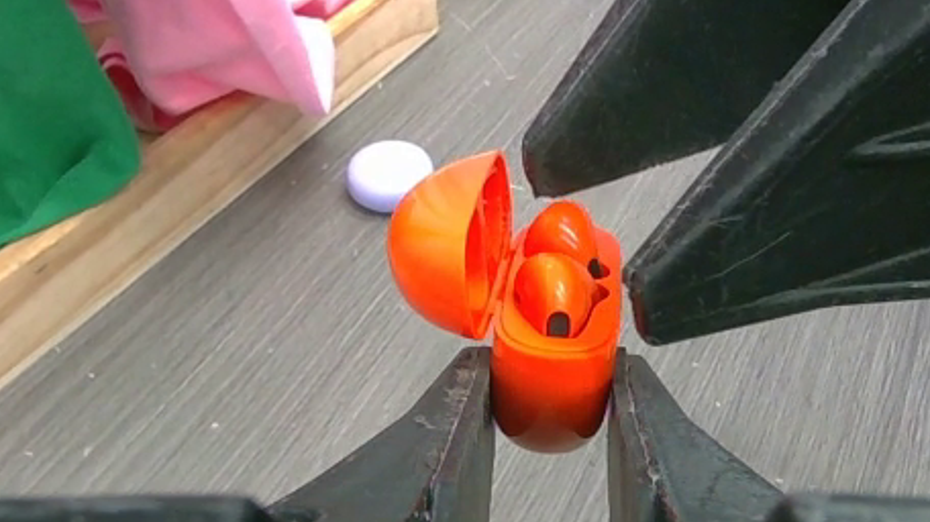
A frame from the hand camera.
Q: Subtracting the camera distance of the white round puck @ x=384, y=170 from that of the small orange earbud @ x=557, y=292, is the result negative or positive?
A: negative
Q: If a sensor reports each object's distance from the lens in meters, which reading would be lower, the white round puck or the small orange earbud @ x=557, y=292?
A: the small orange earbud
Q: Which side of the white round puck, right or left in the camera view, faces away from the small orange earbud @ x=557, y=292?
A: left
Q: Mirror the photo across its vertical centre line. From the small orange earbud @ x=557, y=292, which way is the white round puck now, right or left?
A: right
